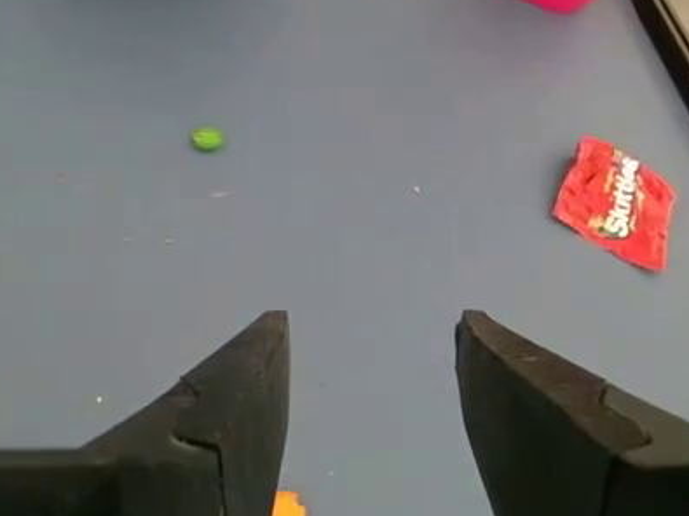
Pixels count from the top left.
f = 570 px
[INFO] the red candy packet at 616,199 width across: 7.4 cm
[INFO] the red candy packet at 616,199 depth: 35.0 cm
